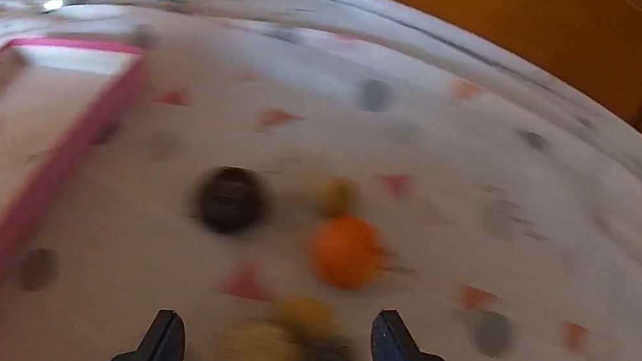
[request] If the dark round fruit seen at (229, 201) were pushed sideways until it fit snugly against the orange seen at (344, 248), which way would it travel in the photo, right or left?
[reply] right
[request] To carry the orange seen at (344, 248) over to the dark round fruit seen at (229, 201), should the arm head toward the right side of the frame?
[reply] no
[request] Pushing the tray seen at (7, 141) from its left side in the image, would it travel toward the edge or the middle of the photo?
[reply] the middle
